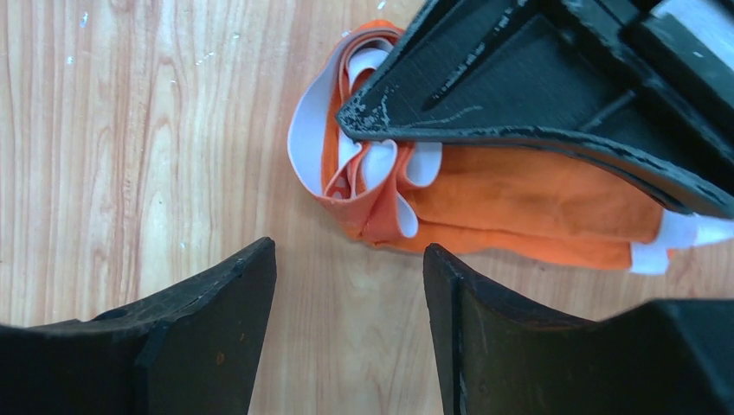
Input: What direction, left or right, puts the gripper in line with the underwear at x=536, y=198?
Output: right
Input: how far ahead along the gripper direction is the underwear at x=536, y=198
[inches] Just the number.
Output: 0.9
